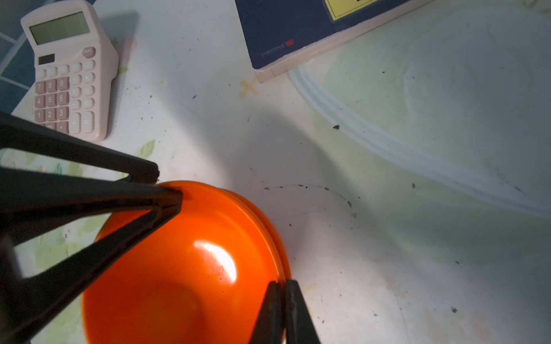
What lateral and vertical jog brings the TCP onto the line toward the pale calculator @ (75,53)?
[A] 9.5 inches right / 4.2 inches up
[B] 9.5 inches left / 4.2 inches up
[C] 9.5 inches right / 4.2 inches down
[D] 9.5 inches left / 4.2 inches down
B

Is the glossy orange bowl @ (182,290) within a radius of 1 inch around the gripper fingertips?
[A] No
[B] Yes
A

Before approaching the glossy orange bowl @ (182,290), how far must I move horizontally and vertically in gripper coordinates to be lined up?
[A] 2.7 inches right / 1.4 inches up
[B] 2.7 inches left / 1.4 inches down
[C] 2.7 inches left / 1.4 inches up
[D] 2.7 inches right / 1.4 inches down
B

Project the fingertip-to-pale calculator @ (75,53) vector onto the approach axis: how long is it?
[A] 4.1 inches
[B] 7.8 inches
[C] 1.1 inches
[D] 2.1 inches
B

